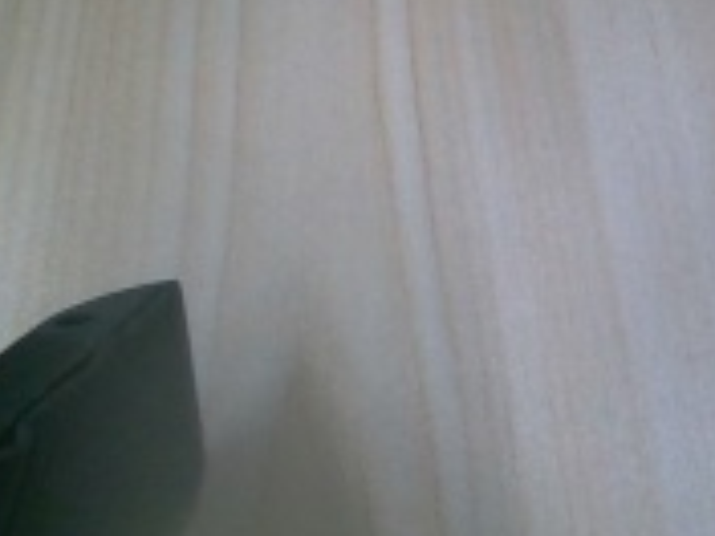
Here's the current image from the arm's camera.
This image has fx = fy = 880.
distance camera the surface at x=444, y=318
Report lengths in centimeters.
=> Looks like 10.4cm.
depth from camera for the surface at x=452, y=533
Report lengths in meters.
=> Close to 0.093m.
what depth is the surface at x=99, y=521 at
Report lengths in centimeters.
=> Its depth is about 7.2cm.
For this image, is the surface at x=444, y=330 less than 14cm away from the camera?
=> Yes
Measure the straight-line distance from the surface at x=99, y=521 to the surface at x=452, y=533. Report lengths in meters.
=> 0.037m
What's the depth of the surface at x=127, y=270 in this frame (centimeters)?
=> It's 11.5cm away.
